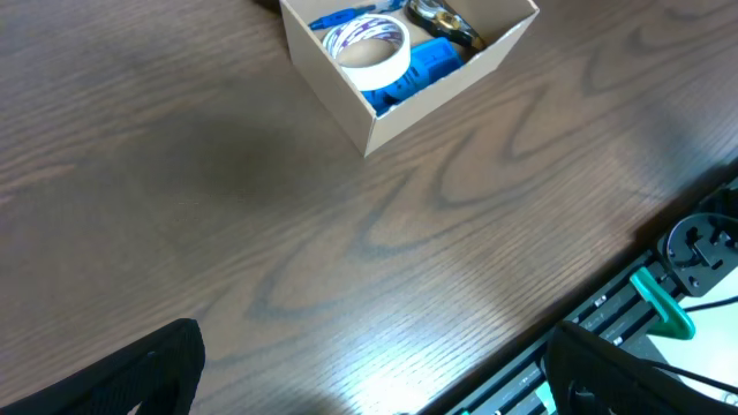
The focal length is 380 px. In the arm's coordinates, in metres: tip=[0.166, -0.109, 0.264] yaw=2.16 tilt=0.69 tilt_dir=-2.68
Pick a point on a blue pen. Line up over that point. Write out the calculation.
Blue pen: at (329, 21)
Going straight down, the gripper lands at: (340, 305)
Error right in the image ≈ -0.021 m
Error up in the image ≈ 0.278 m
Image right, in the arm's axes = (cos(yaw), sin(yaw)) = (cos(2.16), sin(2.16)) = (-0.556, 0.831)
Image up, in the arm's axes = (-sin(yaw), cos(yaw)) = (-0.831, -0.556)
Move = error right × image right + error up × image up = -0.021 × (-0.556, 0.831) + 0.278 × (-0.831, -0.556) = (-0.219, -0.172) m
Goal = tip + move = (0.166, -0.109) + (-0.219, -0.172) = (-0.053, -0.281) m
Distance to move = √((-0.219)² + (-0.172)²) = 0.278 m
Lined up before moving (within 0.02 m)? 0.278 ≥ 0.02, so no
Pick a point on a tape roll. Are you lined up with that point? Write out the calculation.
Tape roll: at (373, 27)
Going straight down, the gripper lands at: (340, 305)
Error right in the image ≈ 0.026 m
Error up in the image ≈ 0.292 m
Image right, in the arm's axes = (cos(yaw), sin(yaw)) = (cos(2.16), sin(2.16)) = (-0.556, 0.831)
Image up, in the arm's axes = (-sin(yaw), cos(yaw)) = (-0.831, -0.556)
Move = error right × image right + error up × image up = 0.026 × (-0.556, 0.831) + 0.292 × (-0.831, -0.556) = (-0.257, -0.141) m
Goal = tip + move = (0.166, -0.109) + (-0.257, -0.141) = (-0.091, -0.250) m
Distance to move = √((-0.257)² + (-0.141)²) = 0.293 m
Lined up (within 0.02 m)? 0.293 ≥ 0.02, so no
